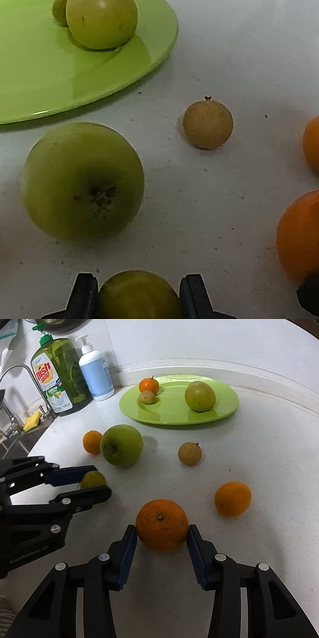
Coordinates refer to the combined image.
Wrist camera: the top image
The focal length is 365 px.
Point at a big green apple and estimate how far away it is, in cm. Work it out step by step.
Pixel: (84, 181)
Endpoints: (21, 187), (144, 177)
Span in pixels = sqrt((144 - 21)^2 + (187 - 177)^2) = 123 px
Physical span ≈ 4.8 cm
Distance = focal length * physical span / span in pixels = 365 * 4.8 / 123 = 14.2 cm
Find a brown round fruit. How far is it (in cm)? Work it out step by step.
Pixel: (206, 123)
Endpoints: (187, 107), (225, 141)
Span in pixels = sqrt((225 - 187)^2 + (141 - 107)^2) = 51 px
Physical span ≈ 2.6 cm
Distance = focal length * physical span / span in pixels = 365 * 2.6 / 51 = 18.6 cm
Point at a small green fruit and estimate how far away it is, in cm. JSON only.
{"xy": [139, 314], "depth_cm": 10.4}
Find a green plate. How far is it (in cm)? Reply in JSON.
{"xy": [23, 96], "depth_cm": 20.5}
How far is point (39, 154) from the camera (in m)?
0.133
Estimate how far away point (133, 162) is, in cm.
14.3
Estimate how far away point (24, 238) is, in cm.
16.1
